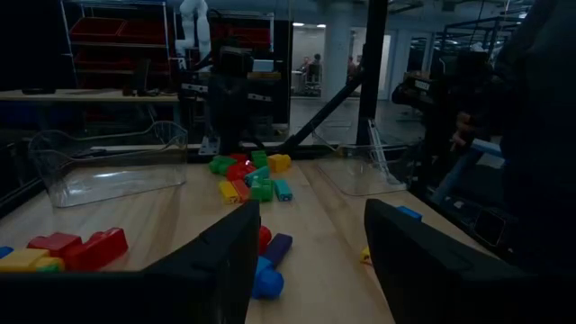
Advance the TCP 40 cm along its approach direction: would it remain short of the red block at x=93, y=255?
No.
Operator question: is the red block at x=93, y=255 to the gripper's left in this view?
Yes.
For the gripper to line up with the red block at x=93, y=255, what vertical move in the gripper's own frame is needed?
Approximately 16.6 cm down.
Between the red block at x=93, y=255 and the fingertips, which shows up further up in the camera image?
The fingertips are further up in the camera image.
